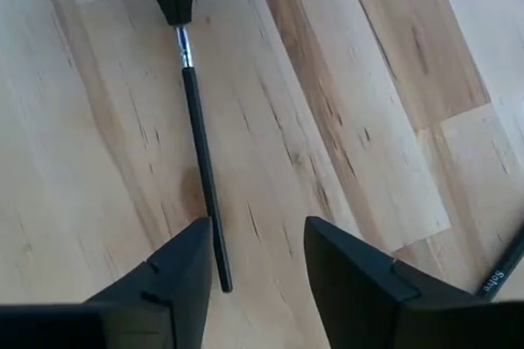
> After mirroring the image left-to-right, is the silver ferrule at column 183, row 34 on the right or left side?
right
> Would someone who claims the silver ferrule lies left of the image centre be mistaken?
no
